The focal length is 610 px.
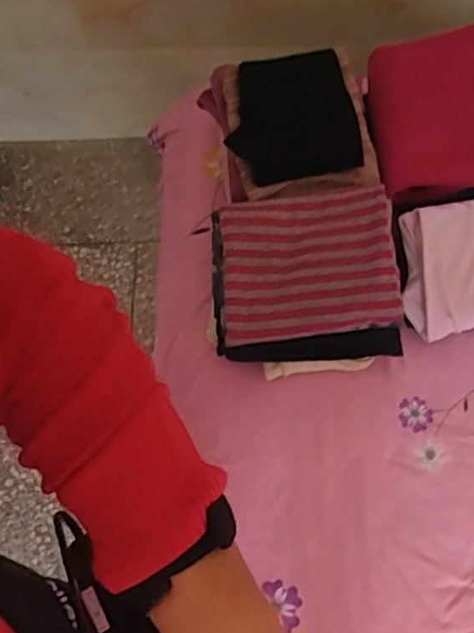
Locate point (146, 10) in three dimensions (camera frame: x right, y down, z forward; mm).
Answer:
(-169, -582, 1156)

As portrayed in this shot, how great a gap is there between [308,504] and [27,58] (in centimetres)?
106.2

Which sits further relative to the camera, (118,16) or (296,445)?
(118,16)

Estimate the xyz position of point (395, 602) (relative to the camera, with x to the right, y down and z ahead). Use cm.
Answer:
(18.1, 32.3, 69.1)

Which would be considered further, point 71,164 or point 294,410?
point 71,164

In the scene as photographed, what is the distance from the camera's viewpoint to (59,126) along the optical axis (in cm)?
145.8

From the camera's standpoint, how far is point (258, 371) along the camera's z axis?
778mm

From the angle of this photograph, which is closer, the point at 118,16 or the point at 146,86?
the point at 118,16

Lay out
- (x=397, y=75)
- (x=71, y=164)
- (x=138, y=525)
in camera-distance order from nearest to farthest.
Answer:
(x=138, y=525) → (x=397, y=75) → (x=71, y=164)

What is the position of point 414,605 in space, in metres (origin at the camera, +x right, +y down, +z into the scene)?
(0.203, 0.327, 0.690)

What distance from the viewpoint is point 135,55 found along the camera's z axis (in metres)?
1.254

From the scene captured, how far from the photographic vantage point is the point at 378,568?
70.6 centimetres

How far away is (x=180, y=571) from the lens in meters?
0.304

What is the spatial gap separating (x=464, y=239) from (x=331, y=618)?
0.483 metres

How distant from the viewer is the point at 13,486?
1277 millimetres

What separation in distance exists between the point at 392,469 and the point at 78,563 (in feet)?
1.570

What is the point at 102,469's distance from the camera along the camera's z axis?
313 mm

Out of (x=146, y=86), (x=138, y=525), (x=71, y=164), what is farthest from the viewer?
(x=71, y=164)

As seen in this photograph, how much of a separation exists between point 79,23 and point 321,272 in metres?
0.827

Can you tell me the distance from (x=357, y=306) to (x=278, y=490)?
24.7 centimetres

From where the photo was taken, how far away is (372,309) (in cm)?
67.6

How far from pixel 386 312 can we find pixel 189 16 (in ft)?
2.583

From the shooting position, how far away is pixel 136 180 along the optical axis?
1479mm
